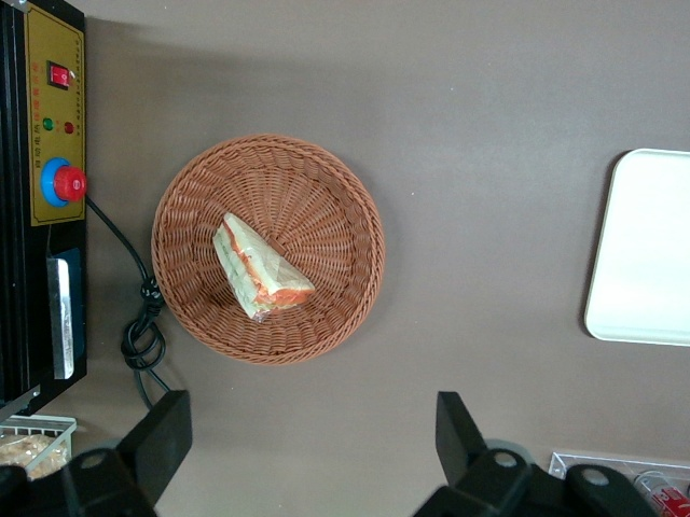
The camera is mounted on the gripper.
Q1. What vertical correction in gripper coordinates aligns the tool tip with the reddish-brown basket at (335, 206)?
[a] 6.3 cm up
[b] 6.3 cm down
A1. a

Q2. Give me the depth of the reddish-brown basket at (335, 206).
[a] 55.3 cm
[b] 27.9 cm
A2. a

